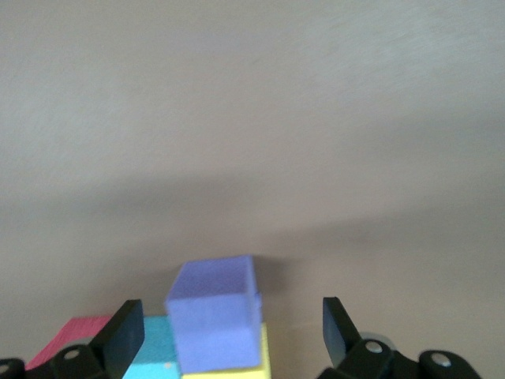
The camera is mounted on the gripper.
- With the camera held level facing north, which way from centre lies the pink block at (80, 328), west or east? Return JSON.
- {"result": "west"}
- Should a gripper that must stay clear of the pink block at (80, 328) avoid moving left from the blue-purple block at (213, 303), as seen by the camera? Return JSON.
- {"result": "yes"}
